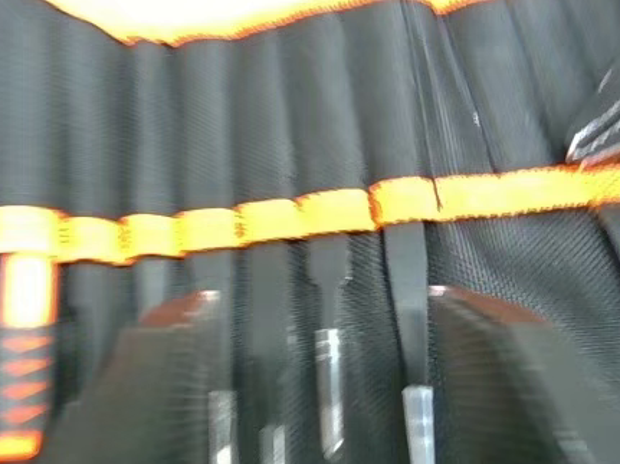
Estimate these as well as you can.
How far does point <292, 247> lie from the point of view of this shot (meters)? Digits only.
0.133
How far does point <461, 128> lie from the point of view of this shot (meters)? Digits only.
0.144
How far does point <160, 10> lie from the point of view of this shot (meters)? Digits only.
0.170
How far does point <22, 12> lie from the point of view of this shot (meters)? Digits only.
0.154
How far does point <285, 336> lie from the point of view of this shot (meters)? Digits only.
0.123
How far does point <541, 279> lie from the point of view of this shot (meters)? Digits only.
0.128
